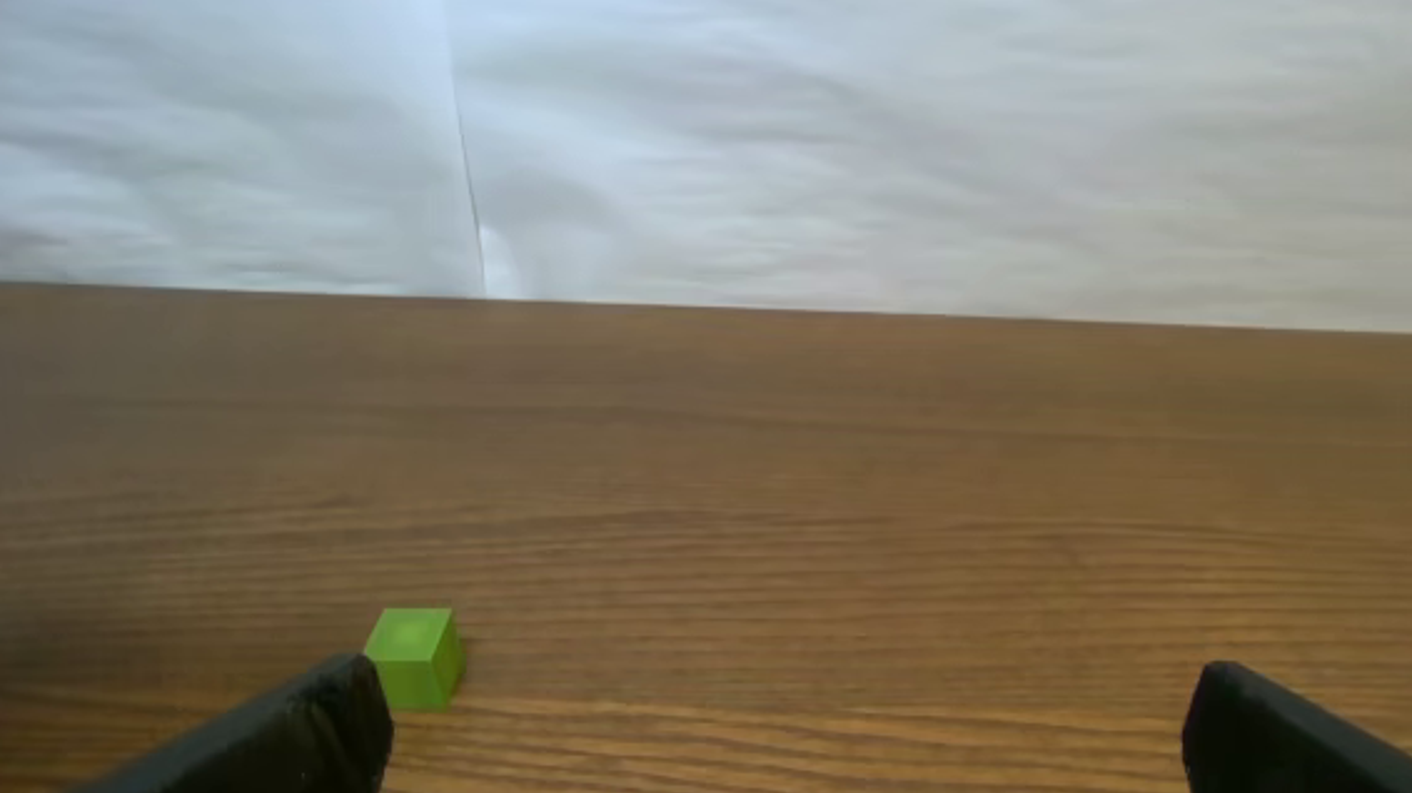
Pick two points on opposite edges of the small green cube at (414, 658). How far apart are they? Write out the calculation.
Physical size ≈ 3.7 cm
Edges: (414, 609), (414, 709)
Size in pixels = 709 - 609 = 100 px
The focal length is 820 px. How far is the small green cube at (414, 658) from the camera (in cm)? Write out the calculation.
Depth = focal length × physical size / size in pixels = 820 × 3.7 / 100 = 30.3 cm
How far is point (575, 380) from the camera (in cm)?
52.9
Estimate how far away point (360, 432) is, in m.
0.467
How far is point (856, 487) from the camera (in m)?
0.436
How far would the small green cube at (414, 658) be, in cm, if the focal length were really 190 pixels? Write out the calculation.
Depth = focal length × physical size / size in pixels = 190 × 3.7 / 100 = 7.0 cm
